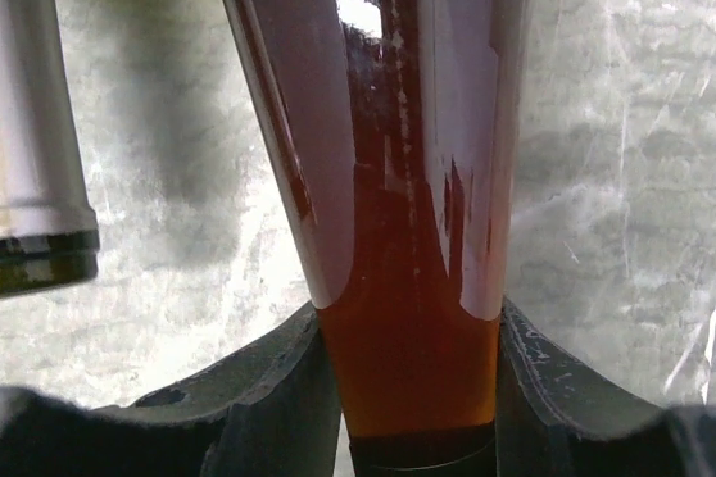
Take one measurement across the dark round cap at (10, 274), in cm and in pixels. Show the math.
Real span ≈ 1.1 cm
Opposite edges: (6, 239), (13, 295)
Span in pixels = sqrt((13 - 6)^2 + (295 - 239)^2) = 56 px
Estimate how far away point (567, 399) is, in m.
0.075
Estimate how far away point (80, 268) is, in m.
0.110
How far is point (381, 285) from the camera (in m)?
0.102
